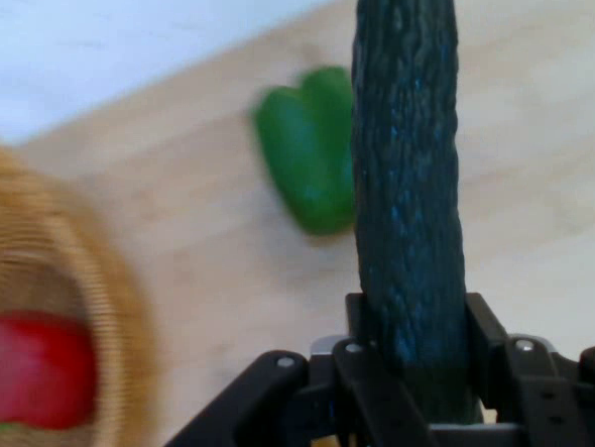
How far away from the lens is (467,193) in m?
0.359

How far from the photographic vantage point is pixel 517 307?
341 millimetres

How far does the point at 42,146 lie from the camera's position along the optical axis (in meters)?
0.457

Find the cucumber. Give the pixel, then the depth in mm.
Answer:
(408, 183), 148 mm

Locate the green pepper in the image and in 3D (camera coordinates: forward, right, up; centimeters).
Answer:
[308, 162], at (30.2, 0.5, 3.0)

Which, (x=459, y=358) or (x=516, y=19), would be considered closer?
(x=459, y=358)

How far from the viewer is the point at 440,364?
5.94 inches

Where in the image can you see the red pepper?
[30, 368]

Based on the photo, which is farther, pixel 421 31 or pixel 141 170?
pixel 141 170

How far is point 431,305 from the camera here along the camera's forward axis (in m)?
0.150

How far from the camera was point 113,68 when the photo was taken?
436 millimetres

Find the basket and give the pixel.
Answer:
(112, 315)

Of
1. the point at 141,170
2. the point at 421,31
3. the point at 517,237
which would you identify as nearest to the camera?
the point at 421,31

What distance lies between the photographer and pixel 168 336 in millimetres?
399

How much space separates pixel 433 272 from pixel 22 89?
38.8 centimetres

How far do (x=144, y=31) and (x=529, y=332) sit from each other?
0.308 metres

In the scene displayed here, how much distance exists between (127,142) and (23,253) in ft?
0.349

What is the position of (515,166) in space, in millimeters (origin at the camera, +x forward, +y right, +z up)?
(354, 126, 33)

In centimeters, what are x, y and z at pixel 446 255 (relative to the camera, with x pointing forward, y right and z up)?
(15.2, 3.7, -0.8)

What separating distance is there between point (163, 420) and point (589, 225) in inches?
10.97

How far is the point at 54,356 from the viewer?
1.160 feet
